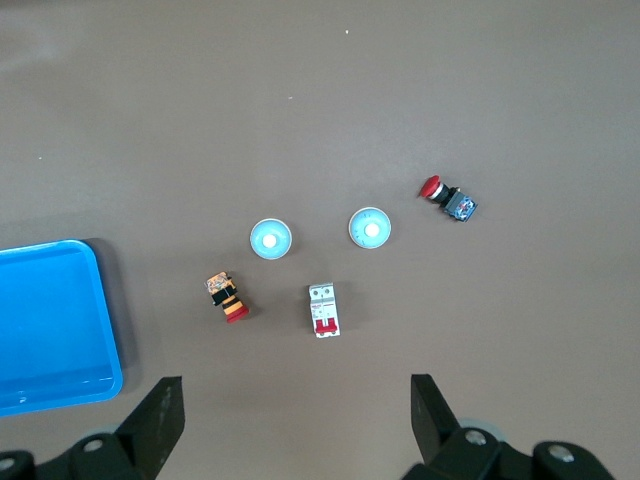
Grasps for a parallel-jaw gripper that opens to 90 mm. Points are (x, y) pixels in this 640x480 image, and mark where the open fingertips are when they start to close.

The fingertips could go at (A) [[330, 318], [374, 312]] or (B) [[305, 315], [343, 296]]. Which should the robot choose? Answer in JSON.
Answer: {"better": "B", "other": "finger_hits_object"}

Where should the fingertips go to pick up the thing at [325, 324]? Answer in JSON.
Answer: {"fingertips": [[306, 310], [342, 304]]}

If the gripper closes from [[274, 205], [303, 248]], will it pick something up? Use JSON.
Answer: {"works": false, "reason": "slips"}

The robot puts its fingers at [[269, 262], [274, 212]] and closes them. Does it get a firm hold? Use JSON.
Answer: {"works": true}

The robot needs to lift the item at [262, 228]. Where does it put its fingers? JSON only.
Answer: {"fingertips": [[258, 216], [286, 259]]}

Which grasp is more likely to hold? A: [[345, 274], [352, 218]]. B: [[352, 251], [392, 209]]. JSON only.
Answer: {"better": "B", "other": "finger_hits_object"}

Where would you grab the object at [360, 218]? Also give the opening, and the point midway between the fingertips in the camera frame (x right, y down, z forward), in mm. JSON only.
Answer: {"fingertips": [[352, 247], [385, 206]], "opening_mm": 81, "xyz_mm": [72, -22, 595]}

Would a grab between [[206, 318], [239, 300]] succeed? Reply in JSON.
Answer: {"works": false, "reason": "finger_hits_object"}

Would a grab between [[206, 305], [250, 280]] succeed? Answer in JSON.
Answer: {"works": true}

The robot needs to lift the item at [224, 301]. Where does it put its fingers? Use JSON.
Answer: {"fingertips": [[211, 302], [246, 288]]}

